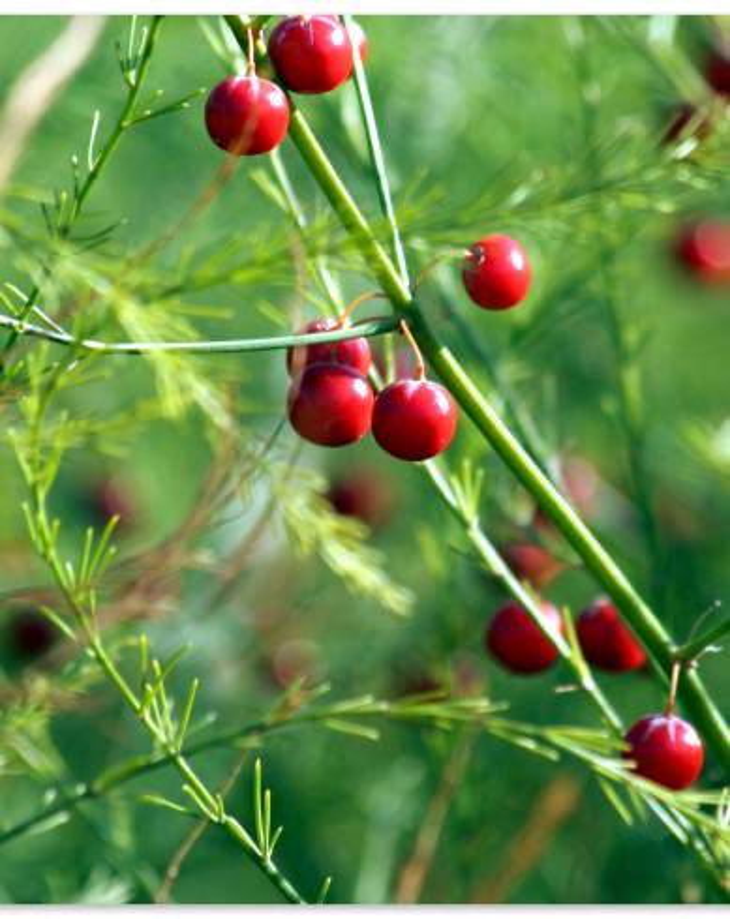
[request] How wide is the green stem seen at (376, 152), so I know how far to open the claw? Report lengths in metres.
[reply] 0.001
